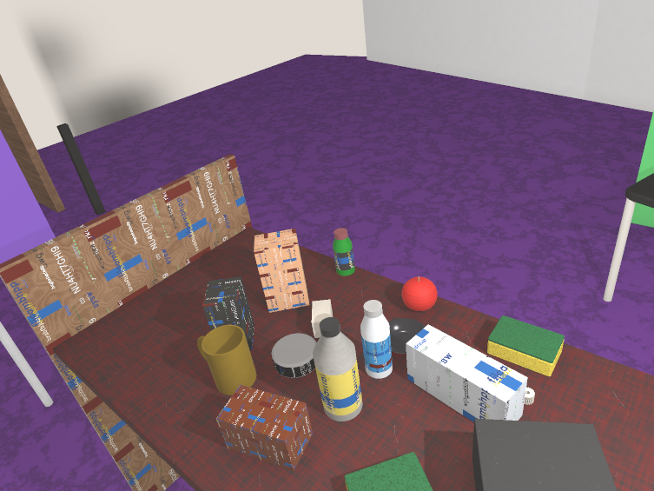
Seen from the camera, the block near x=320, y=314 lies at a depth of 926 millimeters.
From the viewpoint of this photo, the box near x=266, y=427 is 683 millimeters away.
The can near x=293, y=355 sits 849 millimeters from the camera.
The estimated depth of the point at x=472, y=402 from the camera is 709 millimeters.
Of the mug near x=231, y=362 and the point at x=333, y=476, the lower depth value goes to the point at x=333, y=476.
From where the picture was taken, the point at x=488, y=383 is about 681 millimeters away.
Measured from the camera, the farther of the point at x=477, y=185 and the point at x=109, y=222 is the point at x=477, y=185.
